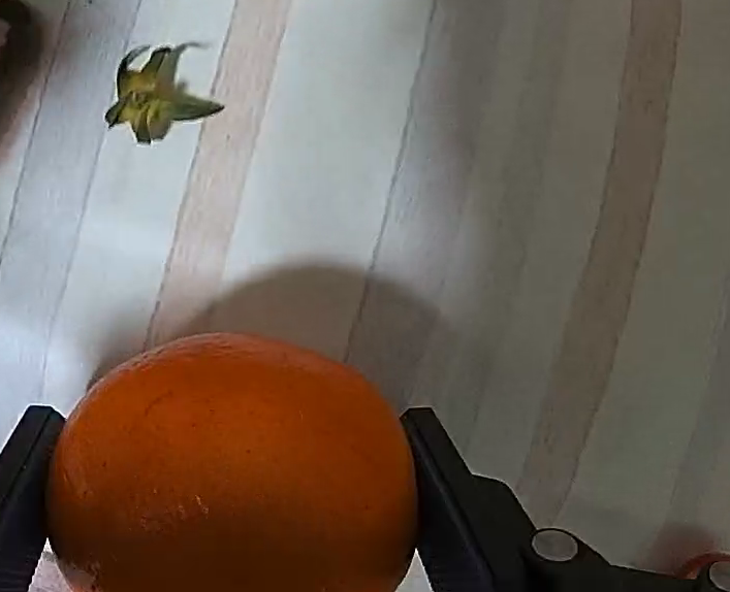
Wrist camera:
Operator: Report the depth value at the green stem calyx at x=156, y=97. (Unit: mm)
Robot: 131 millimetres
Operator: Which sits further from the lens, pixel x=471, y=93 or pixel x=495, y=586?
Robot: pixel x=471, y=93
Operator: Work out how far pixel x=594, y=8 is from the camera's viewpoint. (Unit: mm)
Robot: 133 millimetres
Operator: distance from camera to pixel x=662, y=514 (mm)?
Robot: 145 millimetres
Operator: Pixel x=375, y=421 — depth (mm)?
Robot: 97 millimetres
